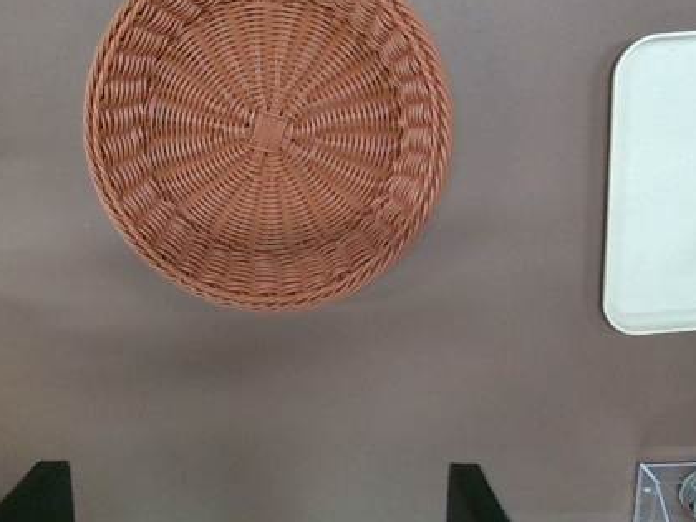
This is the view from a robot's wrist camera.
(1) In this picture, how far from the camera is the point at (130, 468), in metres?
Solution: 0.646 m
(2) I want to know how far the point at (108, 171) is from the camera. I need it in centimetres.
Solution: 51.6 cm
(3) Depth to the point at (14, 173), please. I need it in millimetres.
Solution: 562 mm
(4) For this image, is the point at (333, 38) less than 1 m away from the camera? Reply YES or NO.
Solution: YES
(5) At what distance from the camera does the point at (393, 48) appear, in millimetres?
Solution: 512 mm
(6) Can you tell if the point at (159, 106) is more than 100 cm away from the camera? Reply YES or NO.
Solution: NO
